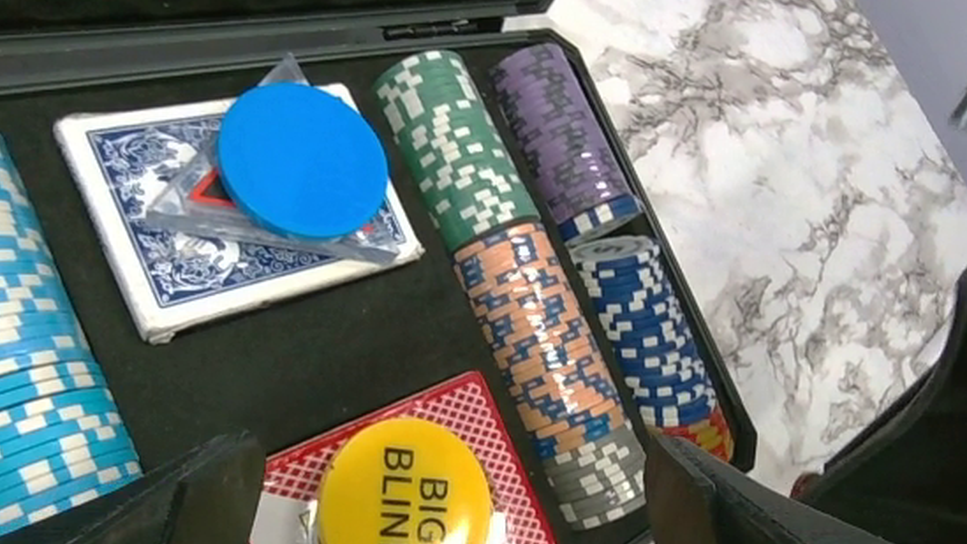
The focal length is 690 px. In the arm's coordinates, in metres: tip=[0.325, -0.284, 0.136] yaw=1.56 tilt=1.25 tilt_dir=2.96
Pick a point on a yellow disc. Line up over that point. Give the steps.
Yellow disc: at (402, 523)
Going straight down, the gripper lands at: (380, 483)
Offset right in the picture ≈ 0.007 m
Offset up in the picture ≈ -0.010 m
Picture right, in the arm's axes = (cos(yaw), sin(yaw)) = (cos(1.56), sin(1.56)) = (0.011, 1.000)
Picture up, in the arm's axes = (-sin(yaw), cos(yaw)) = (-1.000, 0.011)
Move = offset right · picture right + offset up · picture up = 0.007 · (0.011, 1.000) + (-0.010) · (-1.000, 0.011) = (0.010, 0.007) m
New position = tip + move = (0.325, -0.284) + (0.010, 0.007) = (0.335, -0.277) m
Distance to move = √(0.010² + 0.007²) = 0.012 m
Lined up to begin with (within 0.02 m)? 0.012 < 0.02, so yes
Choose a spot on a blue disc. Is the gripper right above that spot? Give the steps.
Blue disc: at (302, 159)
Going straight down, the gripper lands at: (380, 483)
Offset right in the picture ≈ -0.030 m
Offset up in the picture ≈ 0.091 m
Picture right, in the arm's axes = (cos(yaw), sin(yaw)) = (cos(1.56), sin(1.56)) = (0.011, 1.000)
Picture up, in the arm's axes = (-sin(yaw), cos(yaw)) = (-1.000, 0.011)
Move = offset right · picture right + offset up · picture up = -0.030 · (0.011, 1.000) + 0.091 · (-1.000, 0.011) = (-0.091, -0.029) m
New position = tip + move = (0.325, -0.284) + (-0.091, -0.029) = (0.234, -0.313) m
Distance to move = √((-0.091)² + (-0.029)²) = 0.096 m
Lined up (within 0.02 m)? 0.096 ≥ 0.02, so no
